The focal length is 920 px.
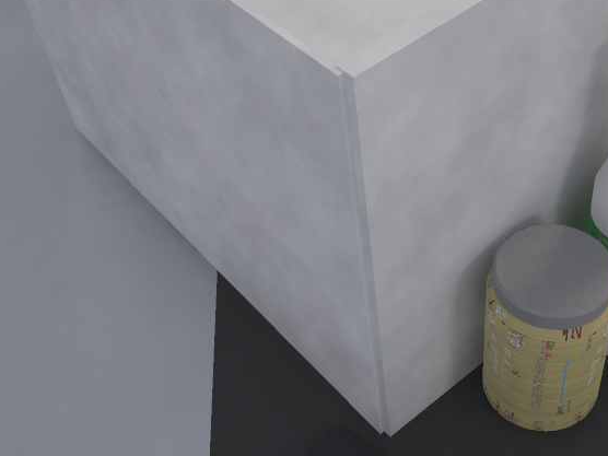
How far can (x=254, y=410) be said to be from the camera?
64.0 cm

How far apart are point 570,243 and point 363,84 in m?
0.209

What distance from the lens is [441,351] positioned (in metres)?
0.591

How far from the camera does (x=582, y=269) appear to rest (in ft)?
1.731

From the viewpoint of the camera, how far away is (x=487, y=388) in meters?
0.610

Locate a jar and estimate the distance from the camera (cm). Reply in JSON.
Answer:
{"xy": [548, 326], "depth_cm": 51.6}

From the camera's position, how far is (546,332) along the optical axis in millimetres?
522

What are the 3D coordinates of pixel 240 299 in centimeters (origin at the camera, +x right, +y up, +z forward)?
(-4.9, -5.4, 70.7)

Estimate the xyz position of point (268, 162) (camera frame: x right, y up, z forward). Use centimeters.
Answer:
(-2.0, 3.6, 51.3)

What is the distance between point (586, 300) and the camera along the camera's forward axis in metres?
0.513

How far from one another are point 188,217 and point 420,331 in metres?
0.234

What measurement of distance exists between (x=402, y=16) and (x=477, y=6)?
3.4 centimetres

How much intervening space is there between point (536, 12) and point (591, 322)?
0.593 feet

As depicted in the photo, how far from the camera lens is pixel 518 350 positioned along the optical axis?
1.774ft

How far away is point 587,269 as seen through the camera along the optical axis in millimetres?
527
